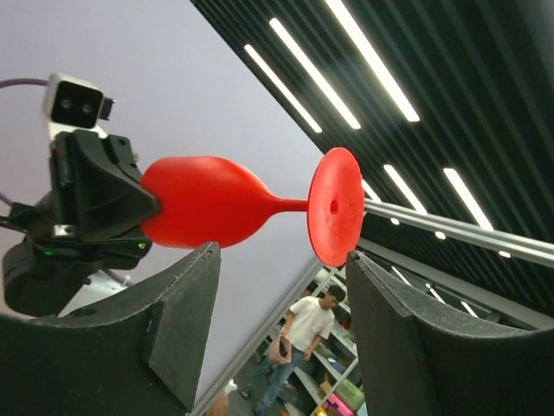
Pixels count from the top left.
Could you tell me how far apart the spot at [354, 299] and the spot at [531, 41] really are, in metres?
approx. 1.814 m
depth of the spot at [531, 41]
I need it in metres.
approx. 1.417 m
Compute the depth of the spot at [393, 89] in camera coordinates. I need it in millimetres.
approx. 2190 mm
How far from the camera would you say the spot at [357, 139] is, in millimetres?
approx. 3142 mm
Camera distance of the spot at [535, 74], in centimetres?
approx. 150.3 cm
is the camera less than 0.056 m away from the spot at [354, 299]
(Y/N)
N
